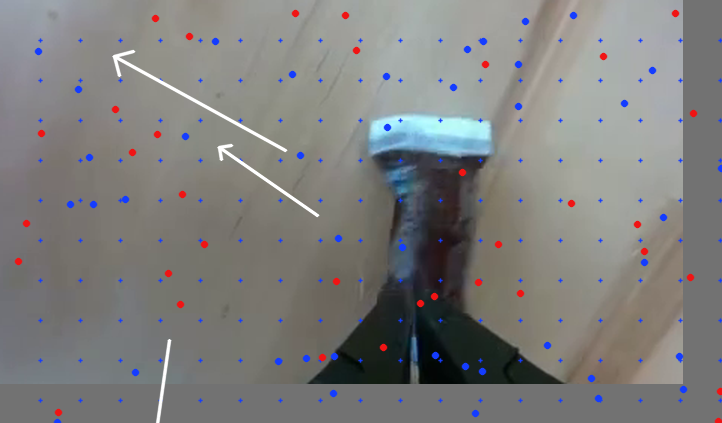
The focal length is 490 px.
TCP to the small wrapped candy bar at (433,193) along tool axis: 3 centimeters
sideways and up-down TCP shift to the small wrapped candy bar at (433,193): 1 centimeter to the right, 2 centimeters up
